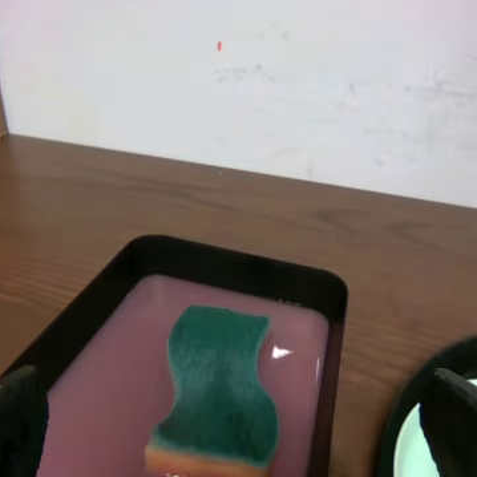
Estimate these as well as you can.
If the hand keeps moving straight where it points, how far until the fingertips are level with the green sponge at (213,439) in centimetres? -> ~9 cm
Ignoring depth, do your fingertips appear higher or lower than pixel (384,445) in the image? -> higher
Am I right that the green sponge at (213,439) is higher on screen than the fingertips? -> no
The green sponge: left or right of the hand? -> left
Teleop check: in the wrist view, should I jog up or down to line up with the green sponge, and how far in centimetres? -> 13 cm down
